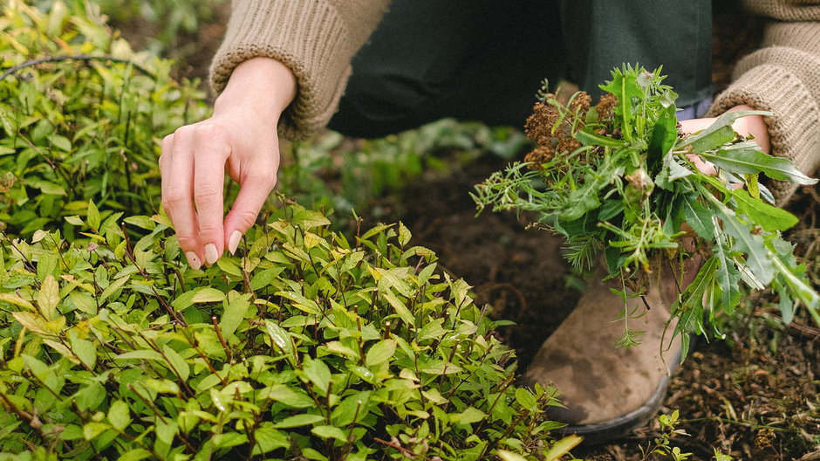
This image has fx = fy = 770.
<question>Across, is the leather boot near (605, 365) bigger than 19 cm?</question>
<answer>no</answer>
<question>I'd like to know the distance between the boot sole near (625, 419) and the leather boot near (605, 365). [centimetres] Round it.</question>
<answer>5 cm</answer>
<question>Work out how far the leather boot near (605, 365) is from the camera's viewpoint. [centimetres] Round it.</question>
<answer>72 cm</answer>
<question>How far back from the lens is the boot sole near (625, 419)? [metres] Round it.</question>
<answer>0.69 m</answer>
